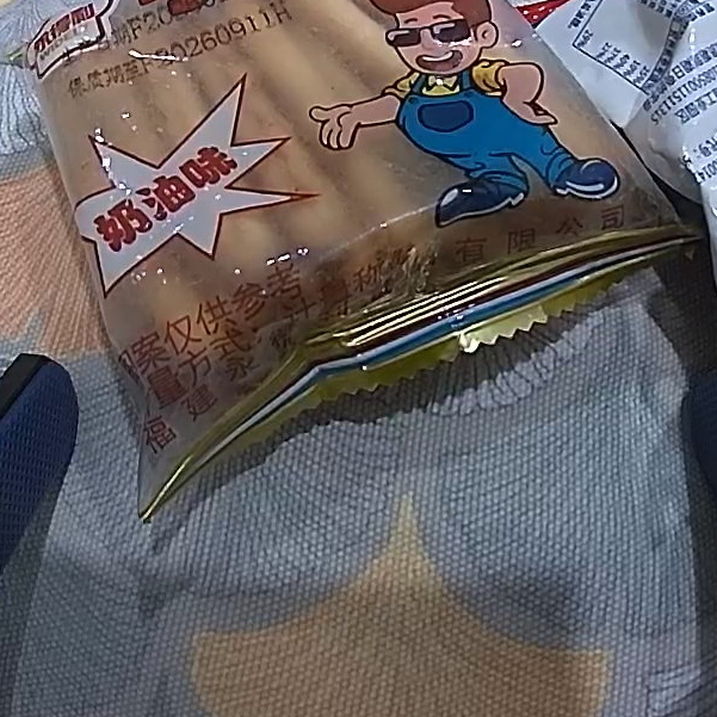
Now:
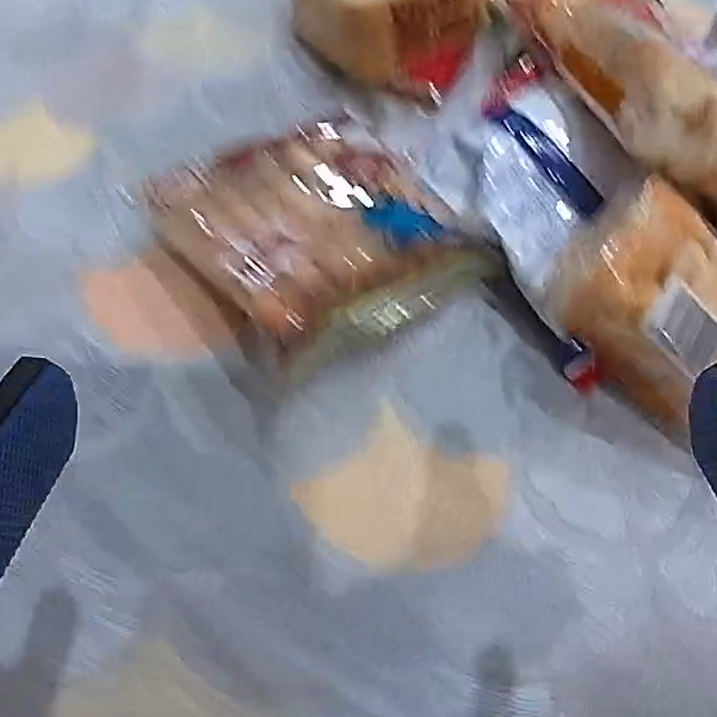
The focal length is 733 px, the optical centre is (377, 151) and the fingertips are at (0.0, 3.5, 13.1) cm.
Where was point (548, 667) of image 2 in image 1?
out of view
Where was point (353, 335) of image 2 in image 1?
[359, 373]
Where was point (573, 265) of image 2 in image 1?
out of view
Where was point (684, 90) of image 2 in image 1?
out of view
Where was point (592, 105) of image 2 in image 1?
out of view
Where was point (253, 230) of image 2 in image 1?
[175, 141]
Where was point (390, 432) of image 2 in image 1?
[401, 571]
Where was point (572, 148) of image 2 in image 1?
out of view
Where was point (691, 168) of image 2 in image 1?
out of view
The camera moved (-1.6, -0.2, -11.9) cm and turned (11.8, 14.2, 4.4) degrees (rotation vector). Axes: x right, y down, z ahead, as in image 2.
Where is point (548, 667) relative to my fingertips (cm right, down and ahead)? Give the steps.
Same point in image 1: out of view, so can't triangulate
Estimated depth ≈ 14.8 cm
Right of the camera ≈ 4.3 cm
Down from the camera ≈ 13.1 cm
From the fingertips = (right, down, depth) - fingertips = (4.3, 13.1, 14.8) - (0.0, 3.5, 13.1) = (4.3, 9.6, 1.7) cm
If I closed now, would that point be between the fingertips? no
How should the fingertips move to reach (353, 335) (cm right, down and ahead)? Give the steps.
Same point in image 1: (359, 373)
Lens distortion: small
Corrected for the turn = (359, 373) rotated by (-11.8, -14.2, -4.4) degrees = (187, 573)
Disparity in y = 573 - 335 = 238 px
Pixels from centre = 573 - 151 = 422 px
Depth = (focal length * move down - pixels from centre * move ahead) / disparity = (733 * (-0.2) - 422 * (-11.9)) / 238 = (-146.6 - (-5021.8)) / 238 = 4875.2 / 238 = 20.5 cm
Right of the camera ≈ -0.7 cm
Down from the camera ≈ 5.3 cm
From the fingertips = (right, down, depth) - fingertips = (-0.7, 5.3, 20.5) - (0.0, 3.5, 13.1) = (-0.7, 1.8, 7.4) cm
If I closed now, would that point be between the fingertips? no
